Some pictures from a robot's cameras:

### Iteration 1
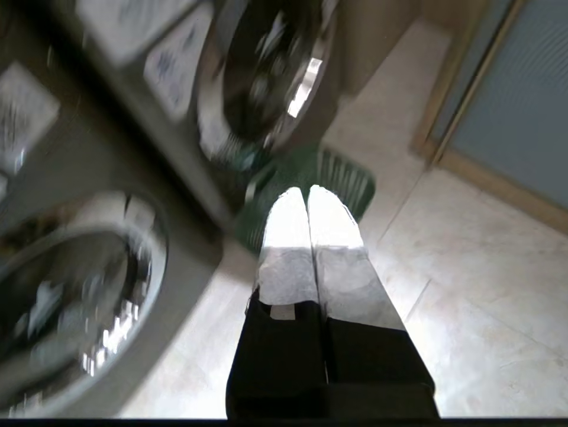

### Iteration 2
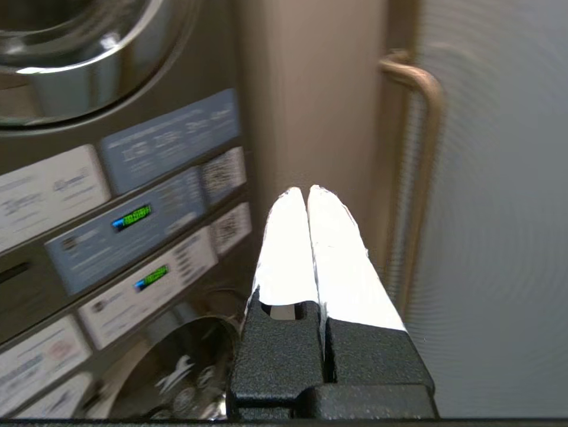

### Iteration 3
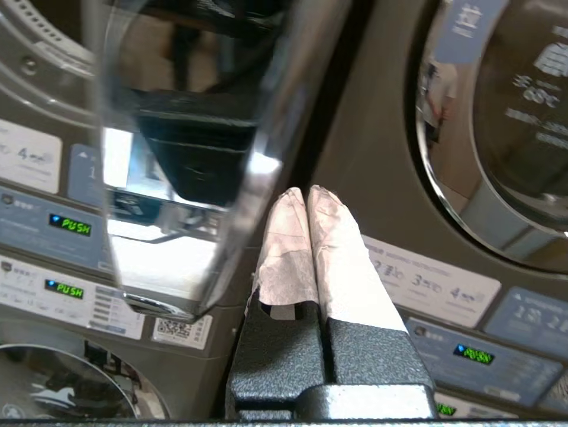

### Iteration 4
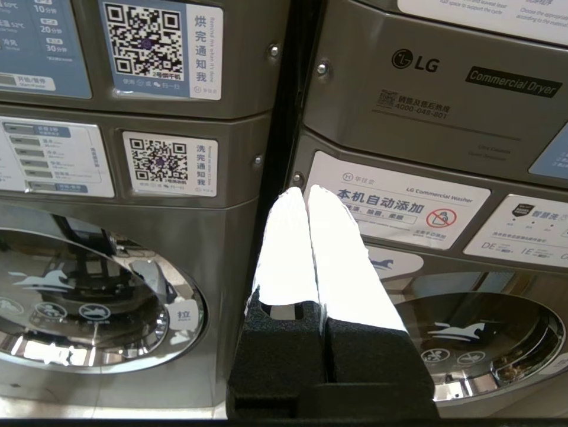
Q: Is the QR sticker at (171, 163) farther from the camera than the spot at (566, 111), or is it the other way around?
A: QR sticker at (171, 163)
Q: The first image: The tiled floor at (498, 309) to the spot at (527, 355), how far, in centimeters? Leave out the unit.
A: 15.4
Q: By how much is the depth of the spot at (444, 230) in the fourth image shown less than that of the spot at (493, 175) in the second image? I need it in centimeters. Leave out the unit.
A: 7.4
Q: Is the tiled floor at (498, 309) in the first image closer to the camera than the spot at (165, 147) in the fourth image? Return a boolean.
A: False
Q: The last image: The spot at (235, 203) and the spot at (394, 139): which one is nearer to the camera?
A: spot at (394, 139)
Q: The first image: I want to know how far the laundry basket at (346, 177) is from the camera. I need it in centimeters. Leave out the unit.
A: 124.2
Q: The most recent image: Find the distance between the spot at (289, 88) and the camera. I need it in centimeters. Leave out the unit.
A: 41.4
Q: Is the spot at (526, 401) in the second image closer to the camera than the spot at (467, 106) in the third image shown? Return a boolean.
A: False
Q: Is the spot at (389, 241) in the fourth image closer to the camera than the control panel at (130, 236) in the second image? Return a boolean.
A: True
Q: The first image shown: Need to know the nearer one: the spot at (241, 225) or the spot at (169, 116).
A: spot at (169, 116)
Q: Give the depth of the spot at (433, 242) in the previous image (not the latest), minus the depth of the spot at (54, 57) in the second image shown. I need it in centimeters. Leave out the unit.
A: 11.8
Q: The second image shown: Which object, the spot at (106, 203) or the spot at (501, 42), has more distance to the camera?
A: spot at (106, 203)
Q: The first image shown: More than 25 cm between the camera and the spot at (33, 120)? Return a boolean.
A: True
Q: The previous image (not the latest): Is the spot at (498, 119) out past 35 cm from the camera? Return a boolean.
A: True
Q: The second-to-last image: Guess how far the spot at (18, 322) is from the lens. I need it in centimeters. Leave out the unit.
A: 72.5
